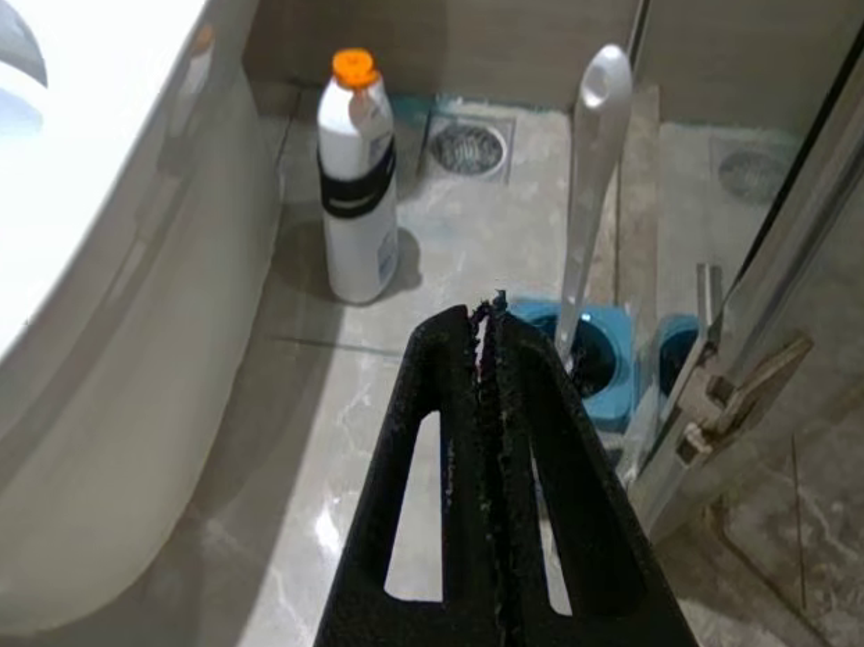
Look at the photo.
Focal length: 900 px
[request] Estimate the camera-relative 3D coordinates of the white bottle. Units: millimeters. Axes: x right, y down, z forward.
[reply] -26, -203, 710
